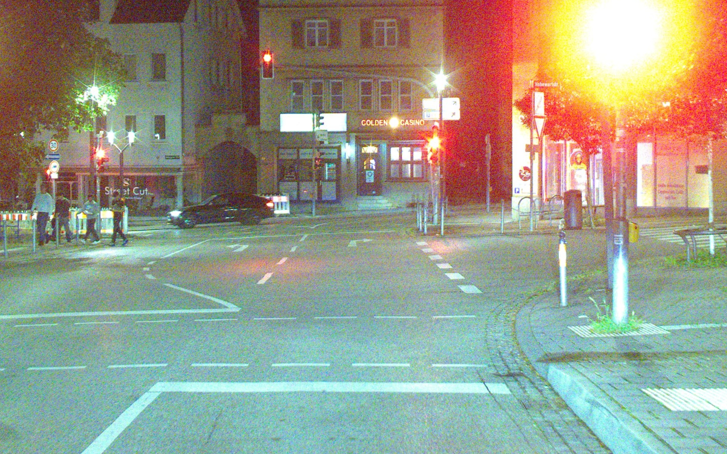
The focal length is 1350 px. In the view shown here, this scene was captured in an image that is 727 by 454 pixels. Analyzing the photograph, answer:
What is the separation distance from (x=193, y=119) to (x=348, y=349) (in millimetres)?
56000

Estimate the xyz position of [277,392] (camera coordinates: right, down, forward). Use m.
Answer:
(-0.66, 1.27, 10.41)

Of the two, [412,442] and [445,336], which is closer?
[412,442]

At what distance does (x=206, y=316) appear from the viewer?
16702 mm

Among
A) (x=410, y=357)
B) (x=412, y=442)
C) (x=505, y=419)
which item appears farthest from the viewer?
(x=410, y=357)

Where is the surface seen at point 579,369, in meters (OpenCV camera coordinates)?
(1.70, 1.11, 10.64)

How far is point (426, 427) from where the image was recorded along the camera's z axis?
8.87 meters

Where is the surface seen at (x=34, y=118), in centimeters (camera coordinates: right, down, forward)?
(-979, -322, 4024)

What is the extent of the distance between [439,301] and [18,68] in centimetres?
2495

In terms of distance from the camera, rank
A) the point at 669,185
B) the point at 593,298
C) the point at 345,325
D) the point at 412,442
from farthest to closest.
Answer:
the point at 669,185 → the point at 593,298 → the point at 345,325 → the point at 412,442

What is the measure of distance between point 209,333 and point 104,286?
827 cm

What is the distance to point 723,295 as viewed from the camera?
17126mm

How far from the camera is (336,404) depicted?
974 centimetres

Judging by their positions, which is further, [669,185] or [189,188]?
[189,188]

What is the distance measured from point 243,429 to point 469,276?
14364 millimetres

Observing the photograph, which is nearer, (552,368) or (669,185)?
(552,368)

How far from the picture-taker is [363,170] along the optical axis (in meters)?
69.3

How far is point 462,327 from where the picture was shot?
15.0 metres

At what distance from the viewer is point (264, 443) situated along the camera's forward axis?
27.1 ft

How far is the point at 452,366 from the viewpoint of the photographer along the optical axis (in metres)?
11.9

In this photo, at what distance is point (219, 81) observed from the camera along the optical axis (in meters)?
71.7

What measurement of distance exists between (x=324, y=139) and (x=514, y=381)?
192 feet

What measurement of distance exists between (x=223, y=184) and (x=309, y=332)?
58.3 m
